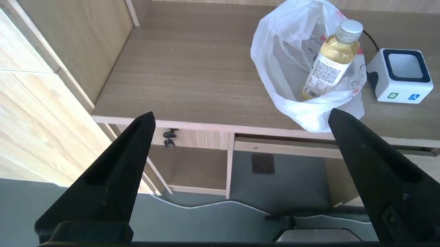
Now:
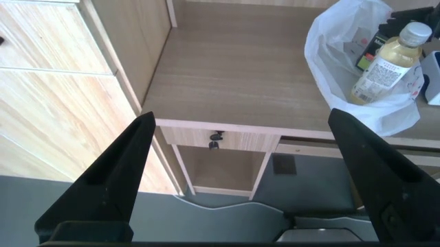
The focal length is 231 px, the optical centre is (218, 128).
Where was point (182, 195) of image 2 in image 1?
[159, 194]
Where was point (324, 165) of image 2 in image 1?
[303, 164]
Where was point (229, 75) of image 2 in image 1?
[185, 73]
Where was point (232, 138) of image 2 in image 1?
[188, 136]
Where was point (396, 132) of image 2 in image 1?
hidden
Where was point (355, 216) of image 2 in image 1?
[333, 214]
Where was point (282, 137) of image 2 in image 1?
[236, 135]
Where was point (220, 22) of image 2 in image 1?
[183, 22]
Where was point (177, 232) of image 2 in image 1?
[153, 231]
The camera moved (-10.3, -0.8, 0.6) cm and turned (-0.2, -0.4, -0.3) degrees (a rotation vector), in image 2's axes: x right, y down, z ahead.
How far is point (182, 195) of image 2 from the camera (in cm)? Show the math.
Match in image 1: (159, 194)
Lens distortion: small
Without the rotation = (159, 194) rotated by (0.2, 0.4, 0.3) degrees = (160, 193)
Shift in x = 160 - 182 = -22 px
Pixels from centre = 160 - 218 = -58 px
Depth = (focal length * move right - pixels from centre * move ahead) / shift = (231 * (-10.3) - (-58) * 0.6) / (-22) = (-2379.3 - (-34.8)) / (-22) = -2344.5 / (-22) = 106.6 cm
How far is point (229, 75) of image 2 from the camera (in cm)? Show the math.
Match in image 1: (185, 73)
Lens distortion: small
Without the rotation = (185, 73) rotated by (0.2, 0.4, 0.3) degrees = (187, 72)
Shift in x = 187 - 229 = -42 px
Pixels from centre = 187 - 218 = -31 px
Depth = (focal length * move right - pixels from centre * move ahead) / shift = (231 * (-10.3) - (-31) * 0.6) / (-42) = (-2379.3 - (-18.6)) / (-42) = -2360.7 / (-42) = 56.2 cm
